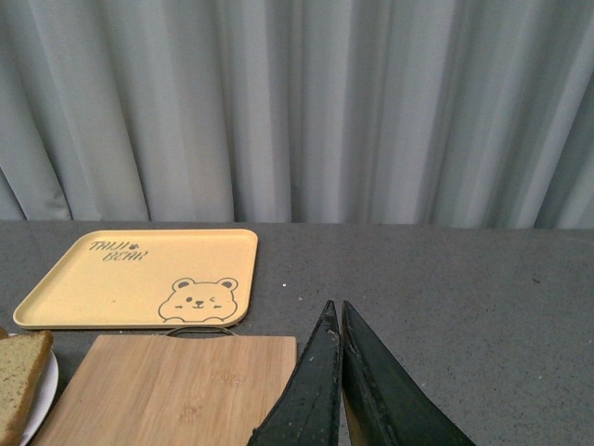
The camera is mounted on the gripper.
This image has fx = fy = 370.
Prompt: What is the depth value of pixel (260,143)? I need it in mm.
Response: approximately 641 mm

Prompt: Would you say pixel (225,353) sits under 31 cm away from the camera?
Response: no

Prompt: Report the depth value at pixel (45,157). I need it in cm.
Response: approximately 66.4 cm

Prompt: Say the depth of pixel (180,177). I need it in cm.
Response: approximately 66.6 cm

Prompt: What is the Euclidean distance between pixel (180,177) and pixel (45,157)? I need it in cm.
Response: approximately 25.0 cm

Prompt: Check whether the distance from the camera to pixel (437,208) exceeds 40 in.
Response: no

